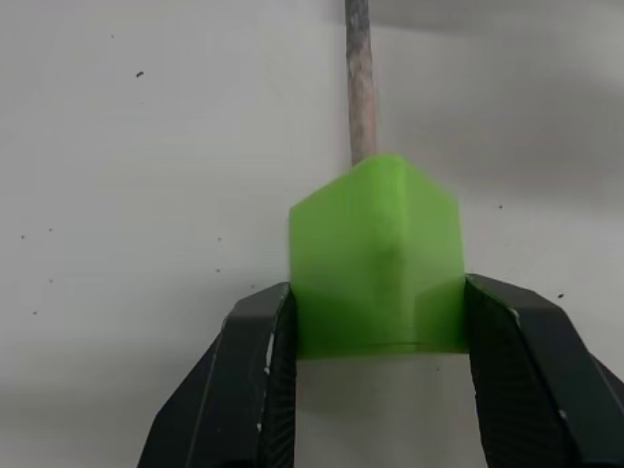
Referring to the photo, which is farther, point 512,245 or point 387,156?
point 512,245

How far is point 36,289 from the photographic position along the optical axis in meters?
0.101

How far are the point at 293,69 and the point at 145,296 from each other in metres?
0.058

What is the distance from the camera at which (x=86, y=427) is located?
0.313 feet

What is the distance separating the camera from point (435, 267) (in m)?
0.088

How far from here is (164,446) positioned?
0.200 ft

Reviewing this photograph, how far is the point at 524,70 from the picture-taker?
0.412 ft

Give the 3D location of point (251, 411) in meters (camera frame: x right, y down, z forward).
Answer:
(-0.007, 0.021, 0.062)

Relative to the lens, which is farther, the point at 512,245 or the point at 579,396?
the point at 512,245

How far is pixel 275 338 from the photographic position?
75 millimetres

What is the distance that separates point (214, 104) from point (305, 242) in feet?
0.133

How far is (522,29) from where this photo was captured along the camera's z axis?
12.9cm

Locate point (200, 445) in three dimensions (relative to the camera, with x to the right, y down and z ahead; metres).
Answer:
(-0.013, 0.024, 0.060)

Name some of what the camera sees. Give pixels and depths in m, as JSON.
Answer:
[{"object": "lime green cube", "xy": [377, 257], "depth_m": 0.081}]

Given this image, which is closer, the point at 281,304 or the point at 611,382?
the point at 611,382

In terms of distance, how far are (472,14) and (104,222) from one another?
0.315 ft

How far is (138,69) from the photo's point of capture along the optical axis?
0.118 metres

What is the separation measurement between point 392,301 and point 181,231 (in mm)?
48
